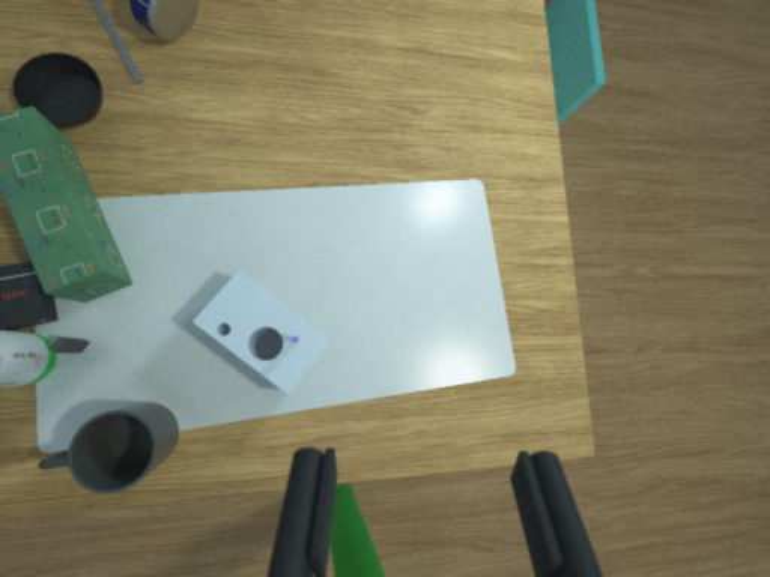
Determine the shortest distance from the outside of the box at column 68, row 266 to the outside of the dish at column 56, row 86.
about 1.0 cm
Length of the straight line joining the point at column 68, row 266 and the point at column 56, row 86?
about 25.4 cm
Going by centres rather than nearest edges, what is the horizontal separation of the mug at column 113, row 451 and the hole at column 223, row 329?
about 14.4 cm
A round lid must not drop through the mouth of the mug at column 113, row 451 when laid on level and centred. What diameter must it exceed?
about 6.7 cm
